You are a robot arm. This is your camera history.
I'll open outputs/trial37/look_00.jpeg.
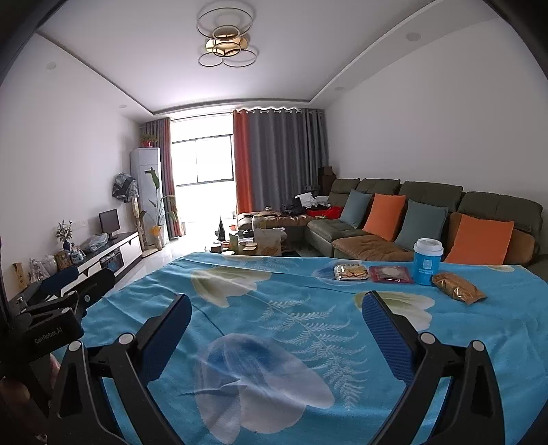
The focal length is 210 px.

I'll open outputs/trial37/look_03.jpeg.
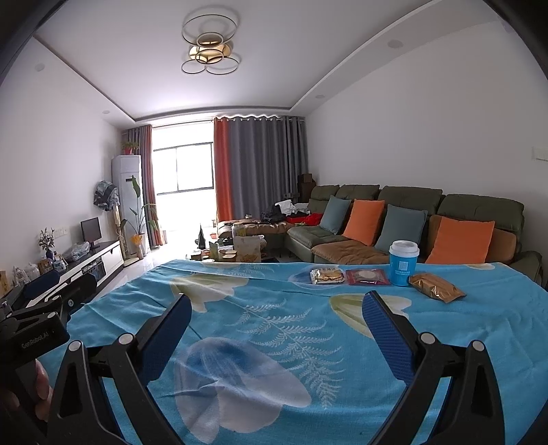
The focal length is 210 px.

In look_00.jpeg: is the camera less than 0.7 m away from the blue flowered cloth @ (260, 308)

yep

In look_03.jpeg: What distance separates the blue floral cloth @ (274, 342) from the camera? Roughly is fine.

0.2 m

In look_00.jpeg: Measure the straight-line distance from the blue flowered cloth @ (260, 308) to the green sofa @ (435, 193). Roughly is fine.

1.7 m

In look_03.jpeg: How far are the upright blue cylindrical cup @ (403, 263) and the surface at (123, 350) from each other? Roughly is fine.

0.4 m

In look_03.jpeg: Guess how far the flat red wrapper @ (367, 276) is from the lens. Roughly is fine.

0.4 m

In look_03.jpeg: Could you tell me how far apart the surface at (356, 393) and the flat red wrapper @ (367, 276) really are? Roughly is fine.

0.3 m

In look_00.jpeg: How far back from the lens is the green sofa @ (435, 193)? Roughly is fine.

1.3 m

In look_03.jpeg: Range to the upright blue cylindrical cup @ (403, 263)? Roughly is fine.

0.3 m

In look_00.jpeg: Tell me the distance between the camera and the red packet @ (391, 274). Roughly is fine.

0.4 m

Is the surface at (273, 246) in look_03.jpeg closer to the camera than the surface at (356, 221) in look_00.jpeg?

nope

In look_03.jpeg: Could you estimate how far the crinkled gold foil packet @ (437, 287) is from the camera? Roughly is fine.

0.3 m

